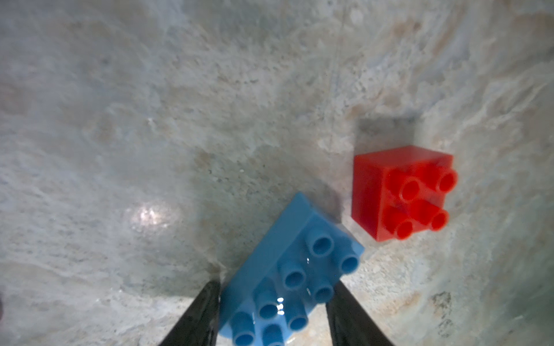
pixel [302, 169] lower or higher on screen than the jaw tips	higher
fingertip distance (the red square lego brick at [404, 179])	73 millimeters
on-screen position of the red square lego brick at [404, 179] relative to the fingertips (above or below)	above
